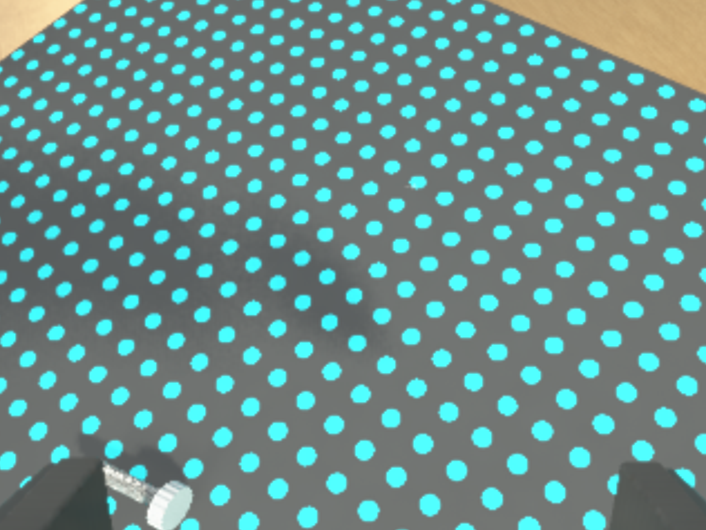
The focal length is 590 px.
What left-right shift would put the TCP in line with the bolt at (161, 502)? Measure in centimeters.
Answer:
6.0 centimeters to the left, roughly.
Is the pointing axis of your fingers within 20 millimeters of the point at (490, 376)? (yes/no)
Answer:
no
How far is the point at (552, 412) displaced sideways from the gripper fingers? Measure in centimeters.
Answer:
5.9 centimeters to the right, more or less.
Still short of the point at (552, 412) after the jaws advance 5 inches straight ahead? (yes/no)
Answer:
no
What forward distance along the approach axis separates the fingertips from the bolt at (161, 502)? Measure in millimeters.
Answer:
Looks like 57 millimeters.
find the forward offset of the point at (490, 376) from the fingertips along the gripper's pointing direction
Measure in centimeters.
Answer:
Estimated 8.5 centimeters.
